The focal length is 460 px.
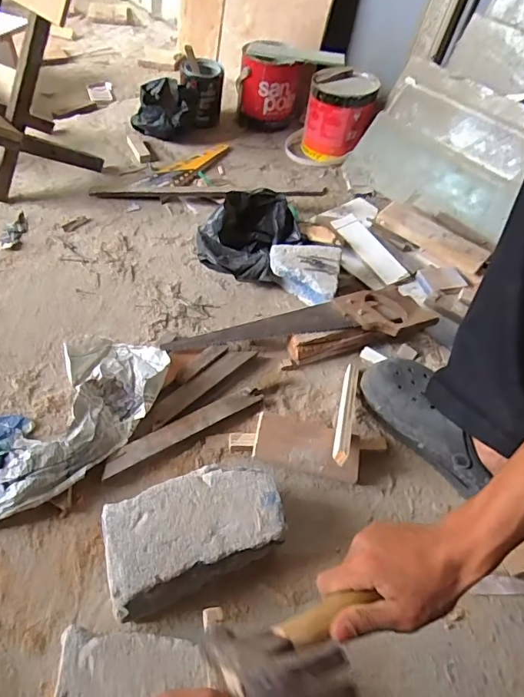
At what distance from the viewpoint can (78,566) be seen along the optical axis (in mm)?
504

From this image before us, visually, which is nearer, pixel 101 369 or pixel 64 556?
pixel 64 556

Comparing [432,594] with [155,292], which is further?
[155,292]

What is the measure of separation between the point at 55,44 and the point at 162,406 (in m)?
1.406

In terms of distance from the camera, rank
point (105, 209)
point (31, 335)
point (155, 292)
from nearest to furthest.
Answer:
point (31, 335)
point (155, 292)
point (105, 209)

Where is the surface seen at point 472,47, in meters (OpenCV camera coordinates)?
(0.429, -0.623, 1.074)

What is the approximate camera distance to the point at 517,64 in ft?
3.338

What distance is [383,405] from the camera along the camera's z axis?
0.677 metres

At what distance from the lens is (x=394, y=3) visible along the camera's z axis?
1349mm

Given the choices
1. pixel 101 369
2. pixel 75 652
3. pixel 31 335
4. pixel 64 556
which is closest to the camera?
pixel 75 652

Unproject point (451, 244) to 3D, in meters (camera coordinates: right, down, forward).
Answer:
(0.350, -0.190, 0.937)

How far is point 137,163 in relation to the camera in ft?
3.481

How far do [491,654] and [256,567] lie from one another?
281 mm

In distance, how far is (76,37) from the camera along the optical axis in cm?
154.3

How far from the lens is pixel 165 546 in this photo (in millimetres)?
471

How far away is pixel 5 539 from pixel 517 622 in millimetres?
620

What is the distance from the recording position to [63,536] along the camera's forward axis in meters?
0.519

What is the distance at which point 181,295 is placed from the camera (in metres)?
0.823

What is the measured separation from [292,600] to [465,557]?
22.8 cm

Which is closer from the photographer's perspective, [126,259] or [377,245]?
[126,259]

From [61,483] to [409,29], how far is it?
1504 mm

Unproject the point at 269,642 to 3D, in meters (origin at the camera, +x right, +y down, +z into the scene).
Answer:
(0.004, 0.214, 0.321)

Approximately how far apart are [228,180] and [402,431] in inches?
27.87
